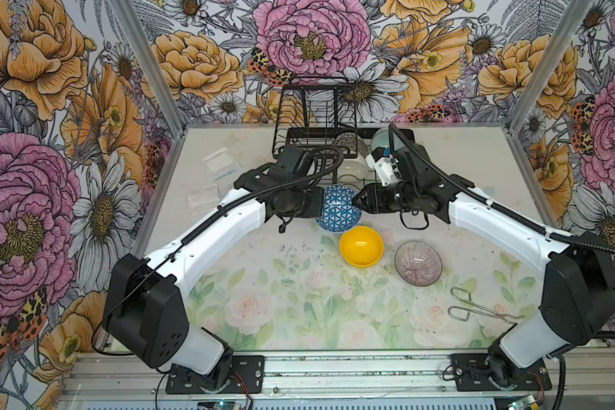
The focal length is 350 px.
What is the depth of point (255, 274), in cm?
89.8
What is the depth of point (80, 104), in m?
0.79
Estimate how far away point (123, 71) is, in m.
0.95
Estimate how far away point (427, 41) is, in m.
1.03
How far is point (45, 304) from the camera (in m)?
0.69
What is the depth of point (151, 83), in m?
1.09
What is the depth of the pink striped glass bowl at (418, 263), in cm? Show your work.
True size ≈ 11.9 cm
Edges: (394, 263), (442, 263)
Apparent size = 442 - 394 = 48 px
Distance = focal length * true size / apparent size = 350 * 11.9 / 48 = 86.8 cm
